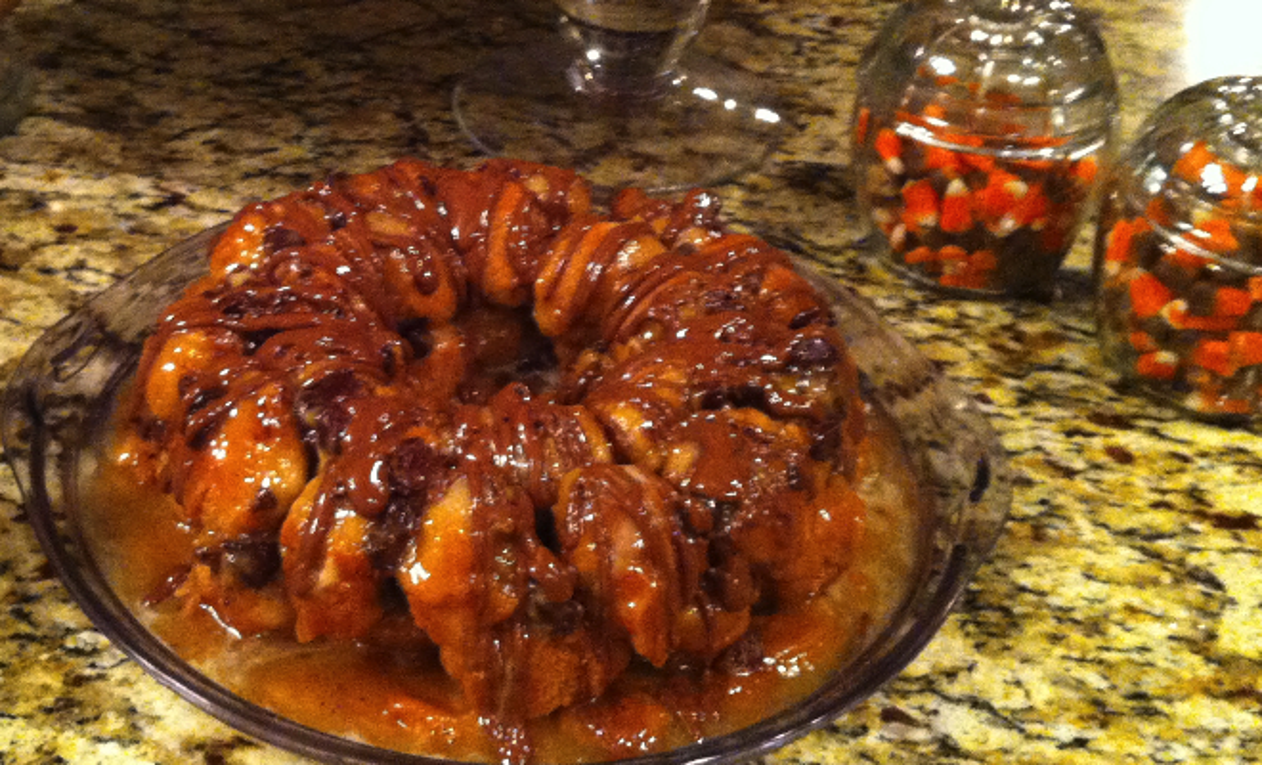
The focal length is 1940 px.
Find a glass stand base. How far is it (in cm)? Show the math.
Location: (622, 127)
Opposite edges: (454, 104), (783, 138)
Span in the image = √((783 - 454)² + (138 - 104)²) = 331 px
Physical span ≈ 14.0 cm
Distance = focal length × physical span / span in the image = 1940 × 14.0 / 331 = 82.1 cm
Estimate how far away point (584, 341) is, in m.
0.625
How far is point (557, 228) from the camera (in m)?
0.632
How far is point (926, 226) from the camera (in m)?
0.734
